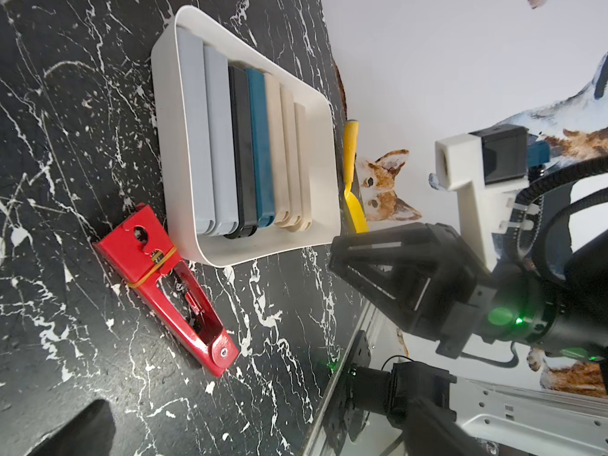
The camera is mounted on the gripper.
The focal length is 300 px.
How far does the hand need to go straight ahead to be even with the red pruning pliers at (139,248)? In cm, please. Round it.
Estimated 12 cm.
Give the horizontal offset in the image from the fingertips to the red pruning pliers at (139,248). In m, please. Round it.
Roughly 0.08 m left.
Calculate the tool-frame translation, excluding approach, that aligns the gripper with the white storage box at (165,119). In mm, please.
Move the gripper 72 mm left and 63 mm up.
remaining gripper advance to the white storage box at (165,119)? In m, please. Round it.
Roughly 0.18 m.
